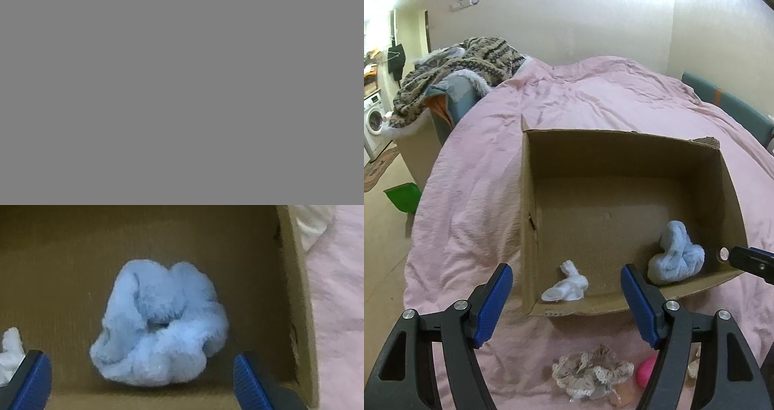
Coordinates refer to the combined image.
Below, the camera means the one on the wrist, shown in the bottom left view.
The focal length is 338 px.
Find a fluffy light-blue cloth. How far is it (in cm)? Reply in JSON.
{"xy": [158, 324], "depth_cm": 20.4}
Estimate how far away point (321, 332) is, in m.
0.209
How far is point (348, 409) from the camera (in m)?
0.164
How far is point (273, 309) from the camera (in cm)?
21.8
